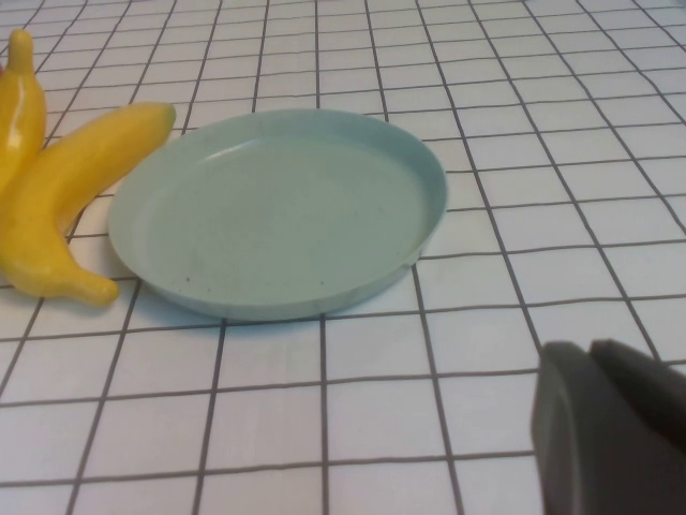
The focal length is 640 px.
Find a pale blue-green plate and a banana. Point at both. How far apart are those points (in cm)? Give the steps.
Pale blue-green plate: pixel (277, 215), depth ≈ 37.0 cm
Banana: pixel (44, 199), depth ≈ 33.7 cm
Difference in the image plane ≈ 11.7 cm
Depth difference = 37.0 - 33.7 = 3.3 cm
Total distance = √(difference in the image plane² + depth difference²) = √(11.7² + 3.3²) = 12.2 cm
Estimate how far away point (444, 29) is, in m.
0.572
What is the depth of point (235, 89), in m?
0.495
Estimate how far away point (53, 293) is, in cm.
31.5
